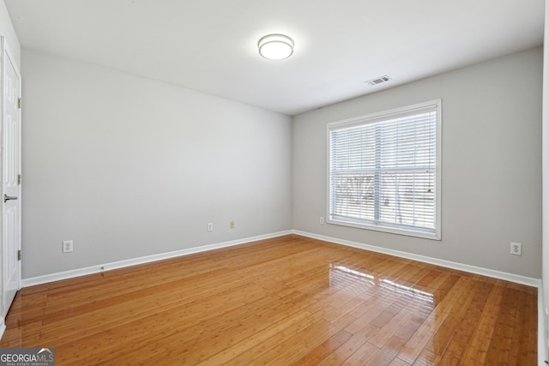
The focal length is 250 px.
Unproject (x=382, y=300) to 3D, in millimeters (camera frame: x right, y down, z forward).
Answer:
(1002, 1093, 2369)

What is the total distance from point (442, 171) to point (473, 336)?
2.10m

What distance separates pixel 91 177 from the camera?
3039 millimetres

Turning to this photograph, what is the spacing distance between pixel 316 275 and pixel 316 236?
1.97 m

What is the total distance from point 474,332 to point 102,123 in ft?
13.7

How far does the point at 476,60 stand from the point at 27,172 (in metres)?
5.11

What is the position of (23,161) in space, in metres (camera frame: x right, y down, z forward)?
(-2.60, -0.22, 2.64)

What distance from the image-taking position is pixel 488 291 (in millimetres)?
2545

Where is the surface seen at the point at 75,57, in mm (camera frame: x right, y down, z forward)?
(-2270, -1426, 2898)

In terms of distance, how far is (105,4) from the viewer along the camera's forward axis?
207 cm

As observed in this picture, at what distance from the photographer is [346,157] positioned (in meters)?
4.50

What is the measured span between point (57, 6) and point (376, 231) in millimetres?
4490

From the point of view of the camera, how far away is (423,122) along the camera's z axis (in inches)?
139

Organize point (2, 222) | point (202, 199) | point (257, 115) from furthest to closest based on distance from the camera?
point (257, 115)
point (202, 199)
point (2, 222)

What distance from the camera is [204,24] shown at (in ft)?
7.64

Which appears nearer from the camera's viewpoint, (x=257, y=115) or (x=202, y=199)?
(x=202, y=199)

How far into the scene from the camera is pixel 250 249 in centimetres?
412

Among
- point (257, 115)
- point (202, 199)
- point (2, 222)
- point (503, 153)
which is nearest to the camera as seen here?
point (2, 222)

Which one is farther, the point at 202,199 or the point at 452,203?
the point at 202,199

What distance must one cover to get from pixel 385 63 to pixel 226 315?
321 cm

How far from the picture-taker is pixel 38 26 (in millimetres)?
2332

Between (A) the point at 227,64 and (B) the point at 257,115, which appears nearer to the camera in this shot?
(A) the point at 227,64
